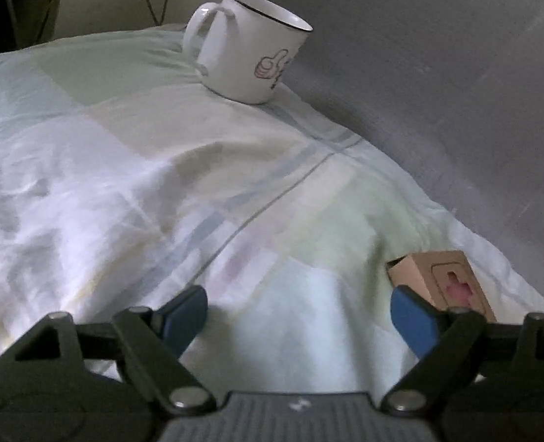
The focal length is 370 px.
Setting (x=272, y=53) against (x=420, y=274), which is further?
(x=272, y=53)

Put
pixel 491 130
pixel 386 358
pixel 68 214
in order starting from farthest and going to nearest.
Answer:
pixel 491 130 > pixel 386 358 > pixel 68 214

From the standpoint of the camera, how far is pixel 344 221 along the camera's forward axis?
0.764ft

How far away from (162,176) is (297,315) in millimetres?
103

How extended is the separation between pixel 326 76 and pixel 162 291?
0.32 metres

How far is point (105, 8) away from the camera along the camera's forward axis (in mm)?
401

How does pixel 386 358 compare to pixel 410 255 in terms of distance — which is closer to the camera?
pixel 386 358

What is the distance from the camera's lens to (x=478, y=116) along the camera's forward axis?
0.33 metres

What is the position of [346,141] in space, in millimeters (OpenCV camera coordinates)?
(72, -77, 350)

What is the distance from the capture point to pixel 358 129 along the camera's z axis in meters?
0.40

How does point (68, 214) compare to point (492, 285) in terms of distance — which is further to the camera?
point (492, 285)

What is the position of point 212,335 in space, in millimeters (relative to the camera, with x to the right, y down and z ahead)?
(-25, 47, 146)

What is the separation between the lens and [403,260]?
21.4 cm

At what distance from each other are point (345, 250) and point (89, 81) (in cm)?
21.2

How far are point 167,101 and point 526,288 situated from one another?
39.0cm

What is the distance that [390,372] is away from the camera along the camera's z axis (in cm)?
17.0

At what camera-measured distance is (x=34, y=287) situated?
0.397 feet

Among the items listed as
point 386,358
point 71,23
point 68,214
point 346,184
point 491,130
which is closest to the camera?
point 68,214

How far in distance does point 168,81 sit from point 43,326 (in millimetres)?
245

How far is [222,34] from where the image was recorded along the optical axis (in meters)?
0.28

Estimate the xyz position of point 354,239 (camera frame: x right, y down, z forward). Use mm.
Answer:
(50, 11, 220)

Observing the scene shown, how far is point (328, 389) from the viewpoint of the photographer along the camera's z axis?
147mm

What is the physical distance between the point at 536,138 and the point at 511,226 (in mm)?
107
